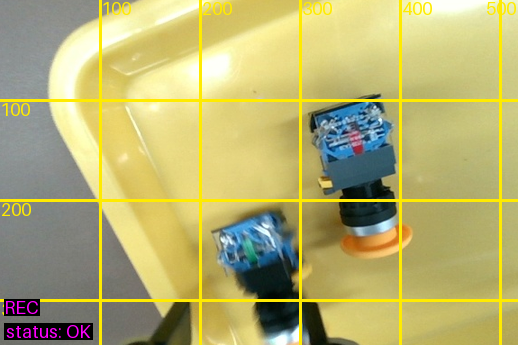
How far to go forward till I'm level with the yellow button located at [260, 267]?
0.024 m
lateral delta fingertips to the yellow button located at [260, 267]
Right by 0.006 m
